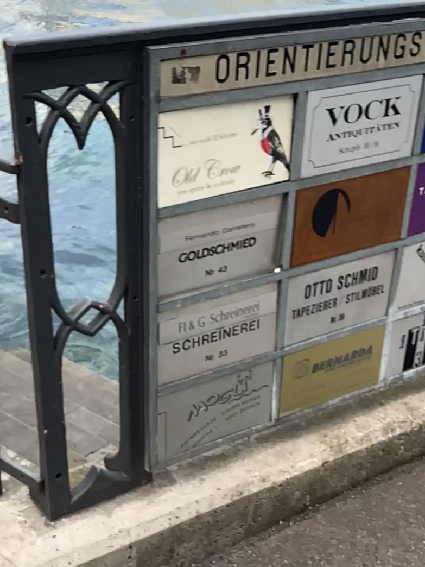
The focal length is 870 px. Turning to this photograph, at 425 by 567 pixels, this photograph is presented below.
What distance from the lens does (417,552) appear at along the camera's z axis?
2050mm

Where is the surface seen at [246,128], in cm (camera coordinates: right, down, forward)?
(6, -30, 171)

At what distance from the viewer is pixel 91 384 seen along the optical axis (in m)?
3.97

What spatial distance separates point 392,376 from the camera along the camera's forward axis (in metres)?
2.27

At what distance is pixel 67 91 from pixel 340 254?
0.76 meters

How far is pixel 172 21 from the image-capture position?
1.64m

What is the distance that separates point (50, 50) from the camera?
147 centimetres

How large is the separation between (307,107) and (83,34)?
1.61ft

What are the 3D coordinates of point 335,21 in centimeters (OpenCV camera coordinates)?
(24, -51, 175)

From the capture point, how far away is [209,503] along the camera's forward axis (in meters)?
1.97

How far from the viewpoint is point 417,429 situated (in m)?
2.30

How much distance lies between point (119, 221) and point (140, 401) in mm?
398

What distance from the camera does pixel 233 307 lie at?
1.88 m

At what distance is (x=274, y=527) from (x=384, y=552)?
265 mm

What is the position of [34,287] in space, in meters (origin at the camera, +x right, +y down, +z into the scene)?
(-0.34, 0.01, 1.63)

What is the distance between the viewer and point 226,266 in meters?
1.83

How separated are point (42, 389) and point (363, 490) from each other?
0.94 meters
